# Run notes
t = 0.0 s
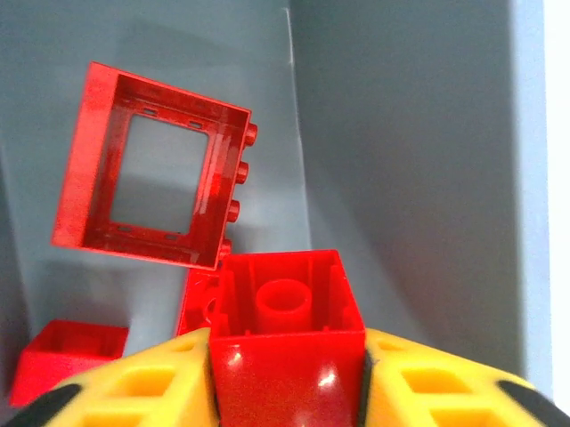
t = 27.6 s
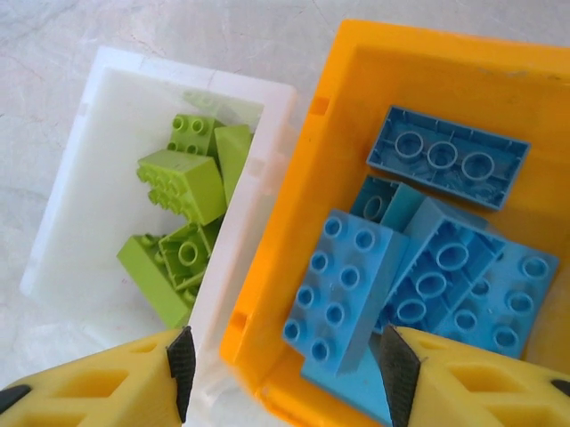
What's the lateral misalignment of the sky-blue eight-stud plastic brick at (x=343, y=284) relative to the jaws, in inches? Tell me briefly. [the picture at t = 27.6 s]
Just about 0.9in to the right.
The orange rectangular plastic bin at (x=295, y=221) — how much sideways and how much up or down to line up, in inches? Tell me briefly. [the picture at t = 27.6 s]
Move the gripper 0.1in to the right and 0.4in up.
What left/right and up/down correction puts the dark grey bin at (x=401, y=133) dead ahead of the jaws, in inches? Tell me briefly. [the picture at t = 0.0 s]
I'd say 1.4in to the right and 1.9in up.
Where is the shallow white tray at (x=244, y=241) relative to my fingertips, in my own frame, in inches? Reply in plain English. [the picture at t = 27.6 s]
0.6in to the left, 0.0in up and 2.1in forward, relative to the hand.
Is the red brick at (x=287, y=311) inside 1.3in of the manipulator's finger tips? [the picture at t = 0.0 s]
yes
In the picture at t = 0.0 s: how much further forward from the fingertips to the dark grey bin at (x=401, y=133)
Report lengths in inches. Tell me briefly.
That'd be 1.6in.
